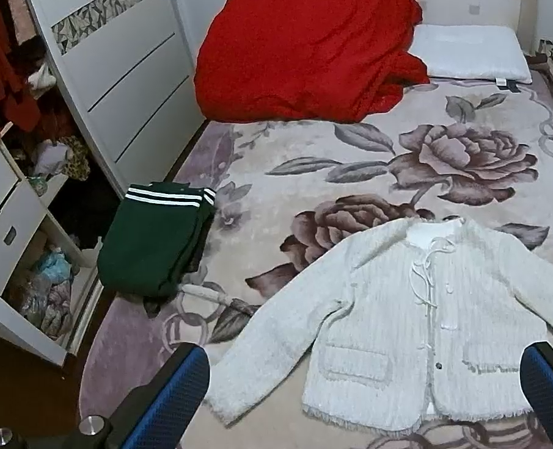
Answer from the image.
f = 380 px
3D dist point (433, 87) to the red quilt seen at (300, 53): 0.551 meters.
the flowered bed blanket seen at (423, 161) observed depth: 1.087 meters.
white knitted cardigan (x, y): (423, 321)
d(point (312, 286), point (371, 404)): 0.299 meters.
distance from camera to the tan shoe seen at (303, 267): Not in this picture.
